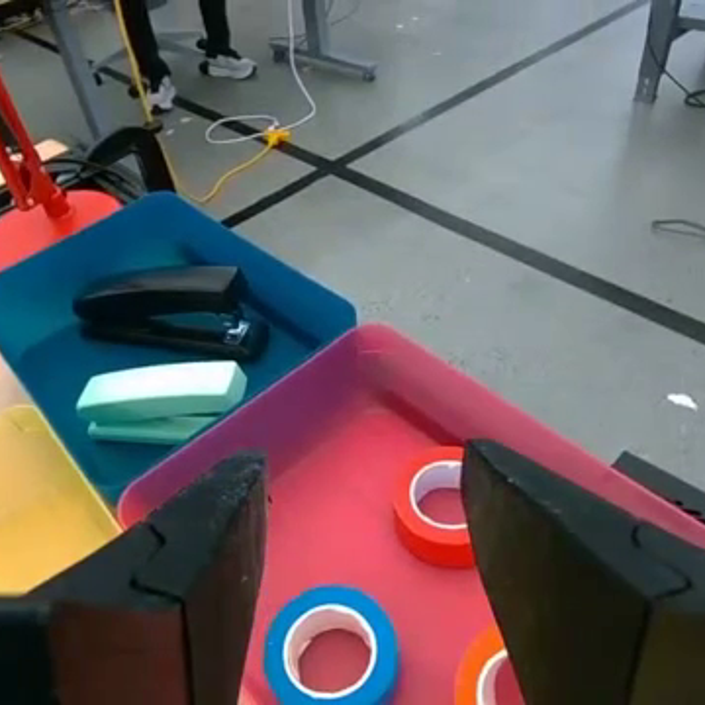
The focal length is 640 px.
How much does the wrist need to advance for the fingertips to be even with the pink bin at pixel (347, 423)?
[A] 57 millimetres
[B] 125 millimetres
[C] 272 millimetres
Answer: C
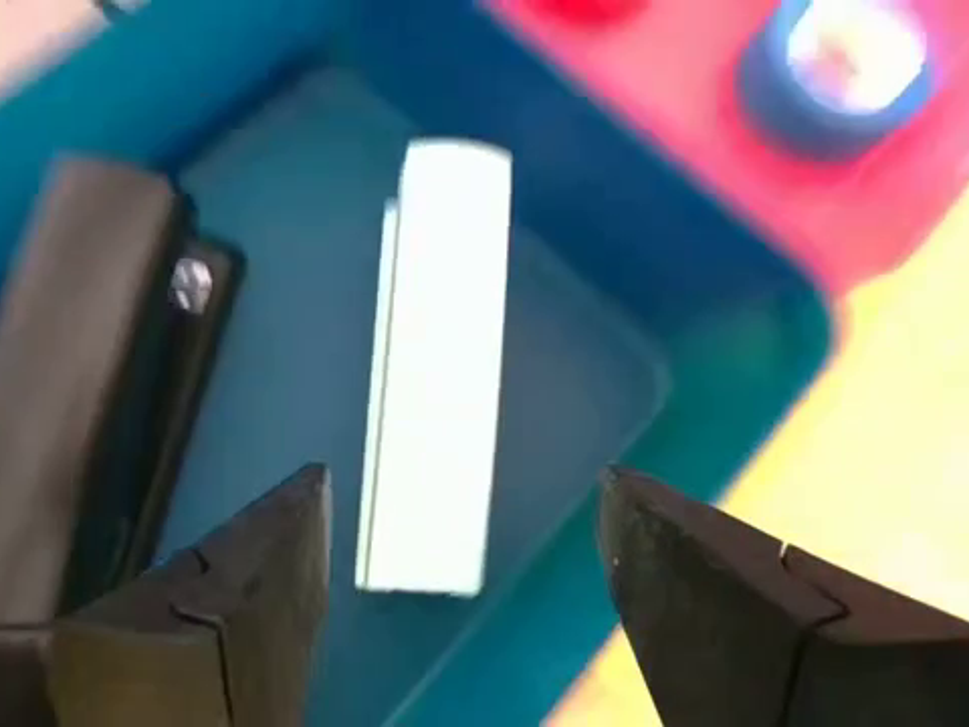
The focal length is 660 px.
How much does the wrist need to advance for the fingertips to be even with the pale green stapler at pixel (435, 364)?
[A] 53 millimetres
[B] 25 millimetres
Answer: A
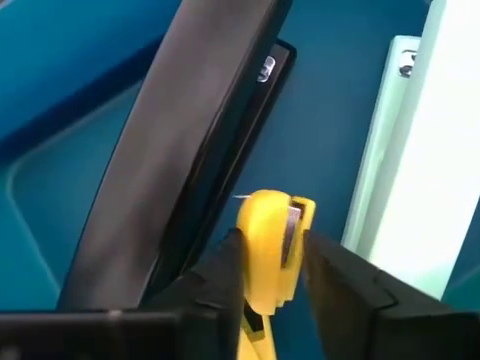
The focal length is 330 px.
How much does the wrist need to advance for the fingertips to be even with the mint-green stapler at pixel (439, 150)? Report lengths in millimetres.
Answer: 5 millimetres
